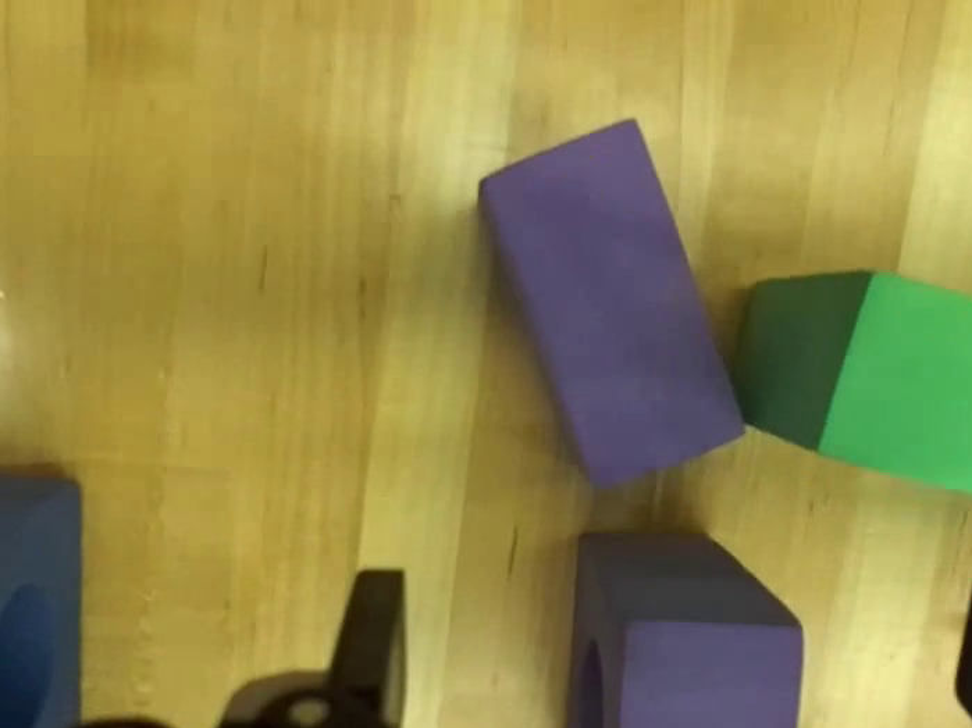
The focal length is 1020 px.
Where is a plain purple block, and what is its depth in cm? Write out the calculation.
Position in the image: (577, 213)
Opposite edges: (552, 148), (674, 465)
Apparent size = sqrt((674 - 552)^2 + (465 - 148)^2) = 340 px
Actual size ≈ 7.7 cm
Distance from the camera = focal length * actual size / apparent size = 1020 * 7.7 / 340 = 23.1 cm
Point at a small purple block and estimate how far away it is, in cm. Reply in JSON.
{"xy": [689, 637], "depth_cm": 20.7}
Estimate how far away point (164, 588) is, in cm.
27.8
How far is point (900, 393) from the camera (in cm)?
20.0
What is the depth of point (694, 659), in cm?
20.8
